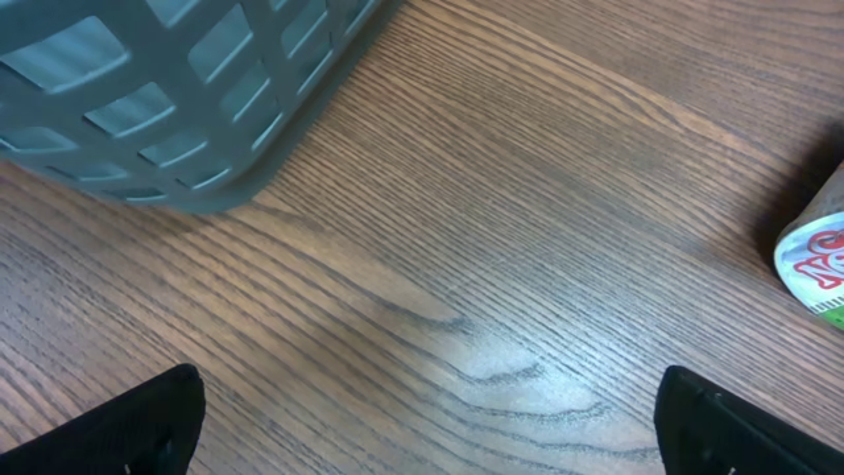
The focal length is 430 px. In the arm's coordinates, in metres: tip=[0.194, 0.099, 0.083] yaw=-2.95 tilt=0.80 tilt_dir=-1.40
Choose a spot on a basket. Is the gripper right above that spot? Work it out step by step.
Basket: pixel (198, 74)
Spot straight below the gripper: (416, 390)
Gap right in the image ~ -0.066 m
Gap up in the image ~ 0.085 m
Image right, in the arm's axes = (cos(yaw), sin(yaw)) = (cos(-2.95), sin(-2.95)) = (-0.982, -0.190)
Image up, in the arm's axes = (-sin(yaw), cos(yaw)) = (0.190, -0.982)
Move = gap right * image right + gap up * image up = -0.066 * (-0.982, -0.190) + 0.085 * (0.190, -0.982) = (0.081, -0.071) m
Goal = tip + move = (0.194, 0.099) + (0.081, -0.071) = (0.275, 0.028) m
Length of the move = sqrt(0.081**2 + (-0.071)**2) = 0.108 m
Lined up (within 0.02 m)? 0.108 >= 0.02, so no
